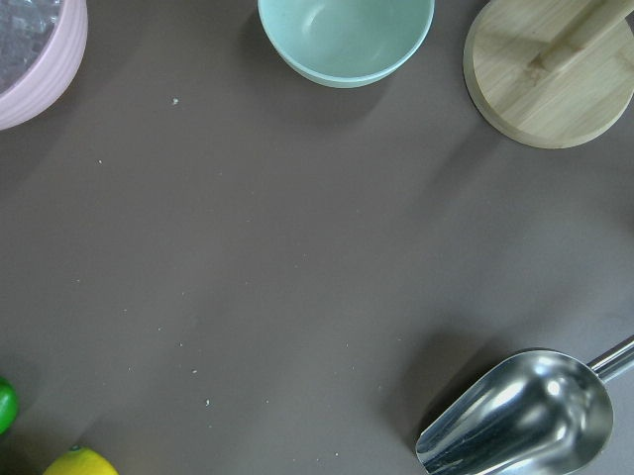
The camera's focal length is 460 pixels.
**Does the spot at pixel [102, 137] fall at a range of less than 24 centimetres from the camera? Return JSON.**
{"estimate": false}

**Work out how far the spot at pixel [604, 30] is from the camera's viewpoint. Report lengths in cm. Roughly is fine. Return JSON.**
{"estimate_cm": 32}

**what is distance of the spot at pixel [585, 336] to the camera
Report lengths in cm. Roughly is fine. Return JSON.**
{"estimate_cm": 38}

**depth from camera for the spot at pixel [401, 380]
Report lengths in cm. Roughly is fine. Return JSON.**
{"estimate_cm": 38}

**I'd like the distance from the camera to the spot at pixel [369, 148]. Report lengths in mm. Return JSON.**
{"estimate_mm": 394}

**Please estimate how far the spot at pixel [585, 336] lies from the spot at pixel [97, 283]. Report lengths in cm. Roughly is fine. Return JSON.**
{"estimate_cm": 41}

